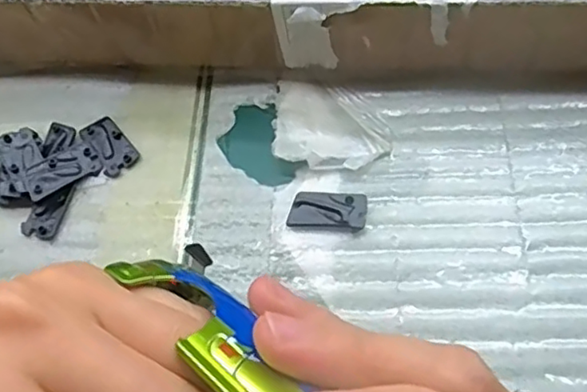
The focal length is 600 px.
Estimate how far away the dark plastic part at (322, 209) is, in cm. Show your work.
Opposite edges: (290, 209), (367, 213)
Actual span ~ 3.4 cm
Apparent span = sqrt((367 - 290)**2 + (213 - 209)**2) = 77 px
Depth = focal length * actual span / apparent span = 600 * 3.4 / 77 = 26.5 cm
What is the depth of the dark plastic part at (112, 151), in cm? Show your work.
Opposite edges: (96, 121), (128, 168)
Actual span ~ 2.8 cm
Apparent span = sqrt((128 - 96)**2 + (168 - 121)**2) = 57 px
Depth = focal length * actual span / apparent span = 600 * 2.8 / 57 = 29.5 cm
